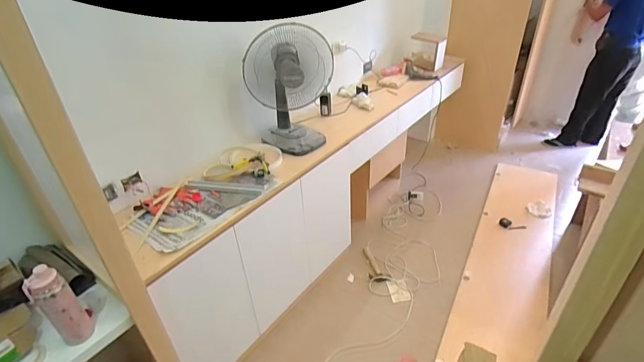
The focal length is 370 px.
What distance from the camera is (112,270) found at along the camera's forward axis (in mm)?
1042

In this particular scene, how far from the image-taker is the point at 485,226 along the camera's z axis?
261.0cm

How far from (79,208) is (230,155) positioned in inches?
37.89

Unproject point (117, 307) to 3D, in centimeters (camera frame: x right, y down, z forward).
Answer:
(-68.3, 42.3, 124.5)

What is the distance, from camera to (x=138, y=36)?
1.541m

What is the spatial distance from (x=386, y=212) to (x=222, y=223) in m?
1.551

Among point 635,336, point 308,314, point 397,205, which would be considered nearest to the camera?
point 635,336

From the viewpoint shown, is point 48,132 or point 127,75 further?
point 127,75

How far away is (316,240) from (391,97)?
1.090 meters

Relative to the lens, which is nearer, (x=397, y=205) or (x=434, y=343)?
(x=434, y=343)

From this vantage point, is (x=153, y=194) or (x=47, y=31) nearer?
(x=47, y=31)

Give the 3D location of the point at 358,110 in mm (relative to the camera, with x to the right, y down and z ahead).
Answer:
(221, -428, 2244)

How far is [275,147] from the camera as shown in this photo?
1880 mm

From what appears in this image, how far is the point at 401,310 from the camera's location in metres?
2.064

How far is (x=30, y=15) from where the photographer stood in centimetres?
121.4

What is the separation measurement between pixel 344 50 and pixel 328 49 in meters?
0.720

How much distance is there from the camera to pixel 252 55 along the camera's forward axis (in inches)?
67.44

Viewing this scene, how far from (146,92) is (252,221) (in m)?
0.734

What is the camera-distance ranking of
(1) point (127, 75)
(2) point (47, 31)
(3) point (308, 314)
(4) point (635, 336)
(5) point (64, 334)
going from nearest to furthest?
(4) point (635, 336) < (5) point (64, 334) < (2) point (47, 31) < (1) point (127, 75) < (3) point (308, 314)

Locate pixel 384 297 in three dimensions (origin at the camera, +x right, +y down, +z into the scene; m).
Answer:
(0.356, 0.668, 2.132)

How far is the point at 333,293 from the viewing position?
2094 millimetres

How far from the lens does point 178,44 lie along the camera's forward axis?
65.54 inches

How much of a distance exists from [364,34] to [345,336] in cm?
196.0
